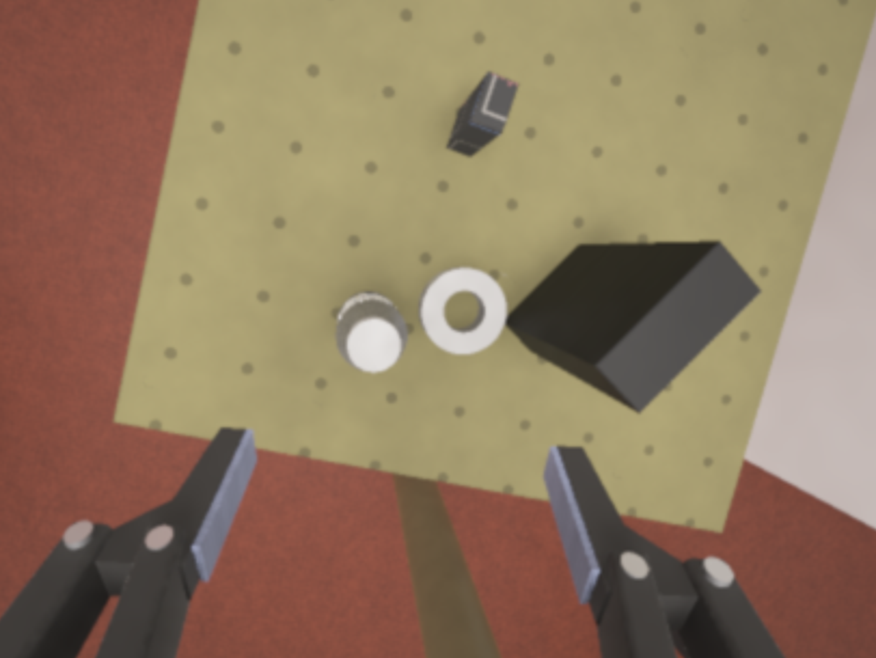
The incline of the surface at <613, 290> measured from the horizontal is 90 degrees.
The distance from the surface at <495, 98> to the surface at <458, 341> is 6.6 in.
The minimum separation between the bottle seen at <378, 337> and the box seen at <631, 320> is 3.2 in.
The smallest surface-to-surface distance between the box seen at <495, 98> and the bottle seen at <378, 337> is 4.7 in.
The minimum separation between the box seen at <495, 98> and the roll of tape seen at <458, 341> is 3.3 in.
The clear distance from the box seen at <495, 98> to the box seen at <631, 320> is 4.3 in.
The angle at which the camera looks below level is 76 degrees.
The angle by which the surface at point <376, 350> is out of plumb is 90 degrees.
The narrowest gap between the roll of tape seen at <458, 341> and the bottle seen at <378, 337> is 0.7 in.
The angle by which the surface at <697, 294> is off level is 0 degrees.
